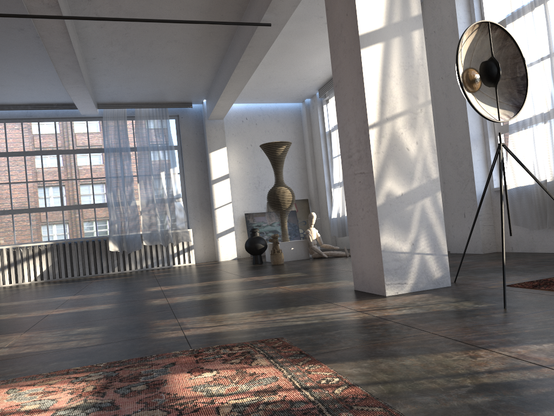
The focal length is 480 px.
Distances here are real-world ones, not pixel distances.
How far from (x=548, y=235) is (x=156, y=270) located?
8.05 m

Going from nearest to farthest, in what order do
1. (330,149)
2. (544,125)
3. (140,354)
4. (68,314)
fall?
(140,354)
(68,314)
(544,125)
(330,149)

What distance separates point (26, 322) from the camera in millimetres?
4254

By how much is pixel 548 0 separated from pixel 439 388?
17.7ft

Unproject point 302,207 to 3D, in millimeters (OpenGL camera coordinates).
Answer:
(127, 303, -12871)

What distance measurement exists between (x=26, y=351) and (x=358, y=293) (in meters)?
2.38

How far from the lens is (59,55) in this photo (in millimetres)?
7070

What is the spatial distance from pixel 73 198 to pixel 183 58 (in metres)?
4.53

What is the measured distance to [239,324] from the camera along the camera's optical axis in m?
3.09

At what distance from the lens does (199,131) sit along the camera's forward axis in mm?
12164

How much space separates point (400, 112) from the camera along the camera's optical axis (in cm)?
378

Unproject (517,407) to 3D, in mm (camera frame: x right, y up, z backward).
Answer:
(630, -540, -1369)

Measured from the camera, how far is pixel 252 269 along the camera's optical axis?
7.90m

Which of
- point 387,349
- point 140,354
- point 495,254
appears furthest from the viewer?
point 495,254

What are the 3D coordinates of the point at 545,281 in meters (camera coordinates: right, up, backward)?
(1.84, -0.46, -3.54)

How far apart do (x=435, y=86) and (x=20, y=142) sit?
29.9ft

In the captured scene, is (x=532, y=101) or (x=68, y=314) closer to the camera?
(x=68, y=314)

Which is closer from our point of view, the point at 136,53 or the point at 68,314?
the point at 68,314

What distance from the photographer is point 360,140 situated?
384 centimetres

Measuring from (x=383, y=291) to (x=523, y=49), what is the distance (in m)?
3.94

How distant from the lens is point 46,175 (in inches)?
433

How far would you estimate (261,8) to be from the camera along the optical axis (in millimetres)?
6507

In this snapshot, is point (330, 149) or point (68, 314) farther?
point (330, 149)
